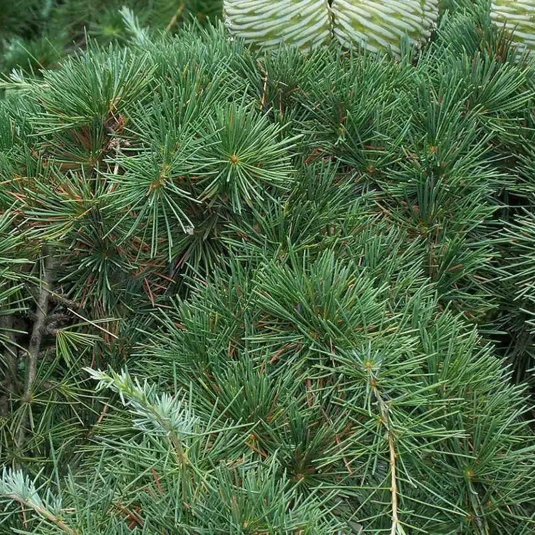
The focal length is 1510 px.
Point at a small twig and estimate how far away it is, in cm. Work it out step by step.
Pixel: (36, 340)
Endpoints: (20, 447), (50, 250)
Span in pixels = √((50 − 20)² + (447 − 250)²) = 199 px
Actual span ≈ 10.1 cm
Depth = focal length × actual span / span in pixels = 1510 × 10.1 / 199 = 76.6 cm
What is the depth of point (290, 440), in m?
0.694
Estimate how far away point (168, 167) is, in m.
0.740
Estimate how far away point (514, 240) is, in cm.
76.9
